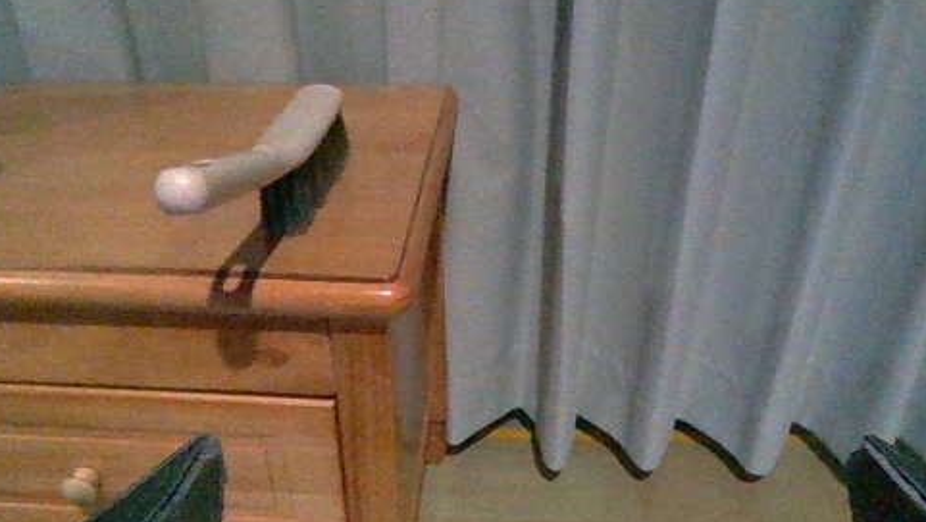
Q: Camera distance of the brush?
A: 430 mm
